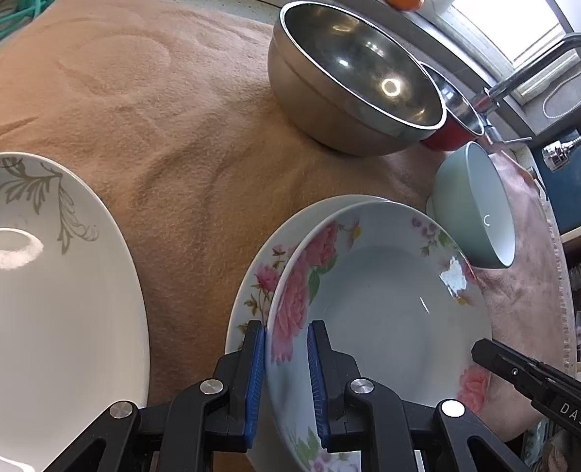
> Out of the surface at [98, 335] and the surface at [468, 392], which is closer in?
The surface at [98, 335].
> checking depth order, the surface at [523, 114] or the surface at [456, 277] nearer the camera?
The surface at [456, 277].
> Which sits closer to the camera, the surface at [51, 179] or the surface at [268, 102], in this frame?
The surface at [51, 179].
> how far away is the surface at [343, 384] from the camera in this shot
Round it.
0.08 m.
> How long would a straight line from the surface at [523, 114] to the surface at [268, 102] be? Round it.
0.74 m.
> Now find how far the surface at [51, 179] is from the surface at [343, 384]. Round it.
0.16 m.
